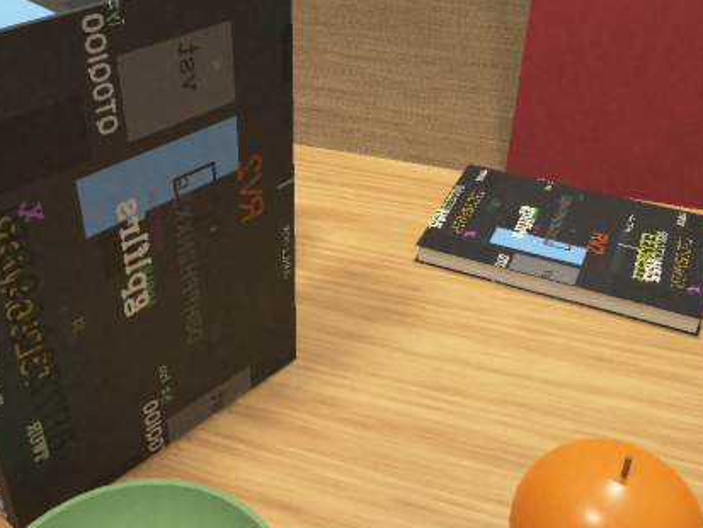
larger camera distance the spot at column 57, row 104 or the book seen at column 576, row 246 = book seen at column 576, row 246
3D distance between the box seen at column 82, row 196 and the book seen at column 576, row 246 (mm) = 344
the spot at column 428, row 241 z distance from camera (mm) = 549
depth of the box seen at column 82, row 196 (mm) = 312
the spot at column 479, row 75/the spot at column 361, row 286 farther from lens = spot at column 479, row 75
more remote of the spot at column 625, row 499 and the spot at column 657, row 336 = spot at column 657, row 336
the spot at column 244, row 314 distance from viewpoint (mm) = 418
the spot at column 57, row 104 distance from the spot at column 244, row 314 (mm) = 162
